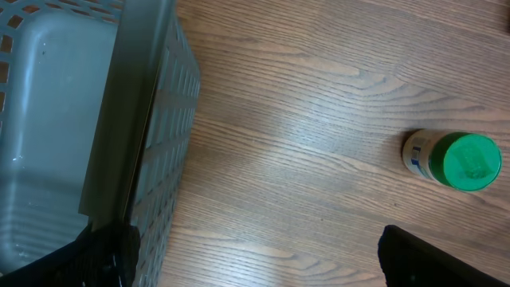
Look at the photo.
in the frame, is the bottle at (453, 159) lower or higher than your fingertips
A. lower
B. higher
B. higher
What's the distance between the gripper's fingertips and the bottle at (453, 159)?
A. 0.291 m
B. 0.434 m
A. 0.291 m
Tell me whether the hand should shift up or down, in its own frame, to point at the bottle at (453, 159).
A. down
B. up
A. down
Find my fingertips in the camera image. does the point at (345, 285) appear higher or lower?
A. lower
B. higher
A. lower
